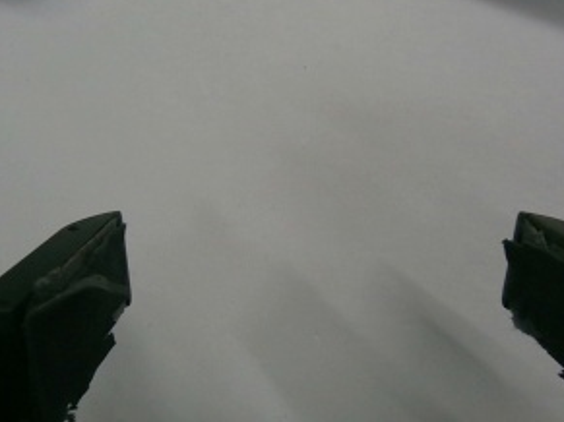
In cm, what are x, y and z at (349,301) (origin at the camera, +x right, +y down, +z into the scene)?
(2.1, 2.8, 13.1)

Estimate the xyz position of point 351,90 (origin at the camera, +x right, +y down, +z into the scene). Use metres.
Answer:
(0.029, -0.051, 0.176)

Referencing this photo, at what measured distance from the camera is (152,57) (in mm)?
201

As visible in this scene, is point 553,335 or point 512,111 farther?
point 512,111

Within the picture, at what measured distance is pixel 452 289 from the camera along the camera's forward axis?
0.13m

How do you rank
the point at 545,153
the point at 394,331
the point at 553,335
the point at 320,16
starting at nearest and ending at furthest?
the point at 553,335 < the point at 394,331 < the point at 545,153 < the point at 320,16

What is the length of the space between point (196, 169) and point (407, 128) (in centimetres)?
8.3

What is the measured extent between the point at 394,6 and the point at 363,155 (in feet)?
0.30

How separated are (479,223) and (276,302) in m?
0.07

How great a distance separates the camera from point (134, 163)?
0.17m

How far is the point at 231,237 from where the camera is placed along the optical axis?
0.15 m

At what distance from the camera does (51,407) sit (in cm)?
6.3

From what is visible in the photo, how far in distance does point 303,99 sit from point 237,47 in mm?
48

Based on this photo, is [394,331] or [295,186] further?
[295,186]

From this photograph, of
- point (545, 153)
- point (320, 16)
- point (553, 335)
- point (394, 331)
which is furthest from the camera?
point (320, 16)

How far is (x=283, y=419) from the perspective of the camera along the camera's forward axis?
116mm

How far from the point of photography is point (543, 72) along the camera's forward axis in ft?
0.55

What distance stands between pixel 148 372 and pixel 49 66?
6.42 inches

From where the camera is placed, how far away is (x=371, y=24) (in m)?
0.20

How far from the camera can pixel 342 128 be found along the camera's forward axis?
0.17 meters

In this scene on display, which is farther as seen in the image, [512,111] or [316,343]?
[512,111]

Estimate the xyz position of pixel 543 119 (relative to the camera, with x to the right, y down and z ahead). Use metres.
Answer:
(0.098, -0.034, 0.157)
